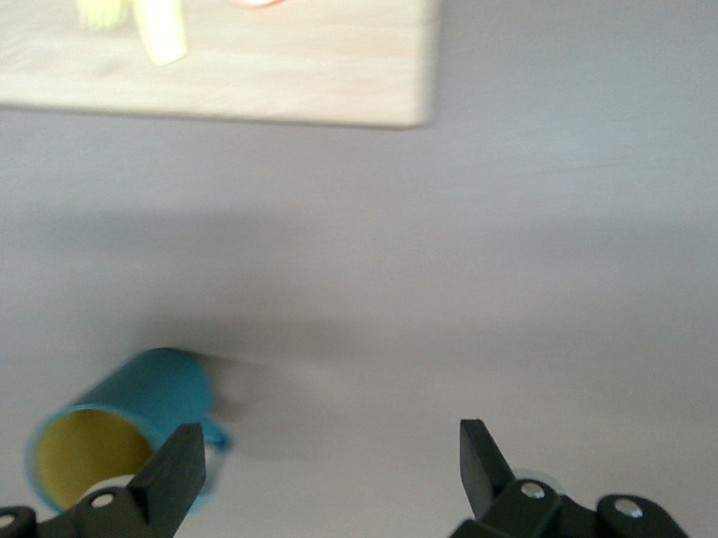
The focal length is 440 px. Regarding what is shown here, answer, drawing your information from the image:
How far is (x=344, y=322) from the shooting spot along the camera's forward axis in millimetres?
335

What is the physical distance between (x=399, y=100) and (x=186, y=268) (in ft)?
0.638

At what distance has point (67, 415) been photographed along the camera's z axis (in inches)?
10.47

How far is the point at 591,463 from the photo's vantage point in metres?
0.360

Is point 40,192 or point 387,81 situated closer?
point 387,81

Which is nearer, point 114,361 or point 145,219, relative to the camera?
point 145,219

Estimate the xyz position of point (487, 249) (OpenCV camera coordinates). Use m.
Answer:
(0.094, -0.016, 0.325)

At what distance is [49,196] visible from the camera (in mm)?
313

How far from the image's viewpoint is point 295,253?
1.064 ft

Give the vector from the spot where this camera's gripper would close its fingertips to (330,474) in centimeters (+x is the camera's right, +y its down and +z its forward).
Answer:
(-1.6, 11.1, 19.8)

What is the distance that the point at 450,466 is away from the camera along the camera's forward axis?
14.15 inches

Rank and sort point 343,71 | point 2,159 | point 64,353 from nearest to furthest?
point 343,71 < point 2,159 < point 64,353

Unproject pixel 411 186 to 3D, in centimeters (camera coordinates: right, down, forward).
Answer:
(3.6, -6.1, 31.5)

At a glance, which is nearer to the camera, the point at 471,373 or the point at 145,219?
the point at 145,219

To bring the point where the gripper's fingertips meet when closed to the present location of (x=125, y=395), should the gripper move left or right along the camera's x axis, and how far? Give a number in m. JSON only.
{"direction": "left", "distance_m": 0.133}

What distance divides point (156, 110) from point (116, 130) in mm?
34

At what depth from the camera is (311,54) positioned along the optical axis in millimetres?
282

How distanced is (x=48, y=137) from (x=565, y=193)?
0.374 meters

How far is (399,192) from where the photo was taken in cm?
31.6

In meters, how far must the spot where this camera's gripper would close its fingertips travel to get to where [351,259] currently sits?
0.176

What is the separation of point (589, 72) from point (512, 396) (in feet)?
0.812

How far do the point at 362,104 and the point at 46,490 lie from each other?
308mm

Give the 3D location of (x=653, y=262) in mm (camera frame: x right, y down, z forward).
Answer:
(222, -6, 327)

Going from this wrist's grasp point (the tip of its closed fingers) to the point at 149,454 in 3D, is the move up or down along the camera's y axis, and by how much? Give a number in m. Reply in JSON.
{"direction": "down", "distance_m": 0.070}

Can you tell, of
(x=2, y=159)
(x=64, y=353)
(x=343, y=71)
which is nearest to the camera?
(x=343, y=71)

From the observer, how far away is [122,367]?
0.305m

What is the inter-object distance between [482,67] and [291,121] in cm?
13.8
